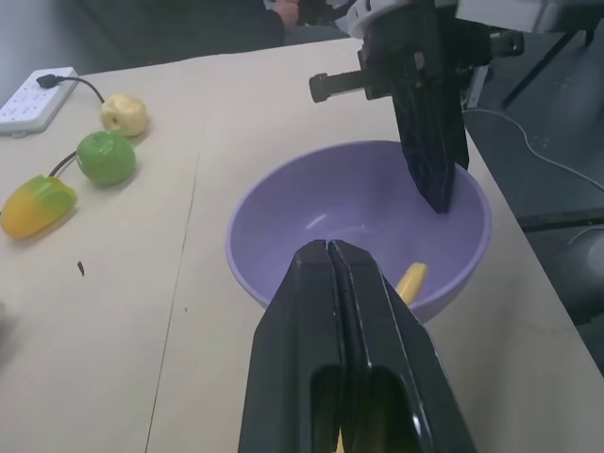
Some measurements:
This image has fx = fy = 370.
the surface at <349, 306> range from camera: 6.6 centimeters.
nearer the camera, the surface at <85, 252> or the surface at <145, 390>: The surface at <145, 390>.
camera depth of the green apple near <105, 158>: 46.6 centimeters.
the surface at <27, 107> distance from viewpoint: 63.6 centimeters.
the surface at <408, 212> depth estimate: 23.3 centimeters.
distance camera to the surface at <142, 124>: 56.1 centimeters.
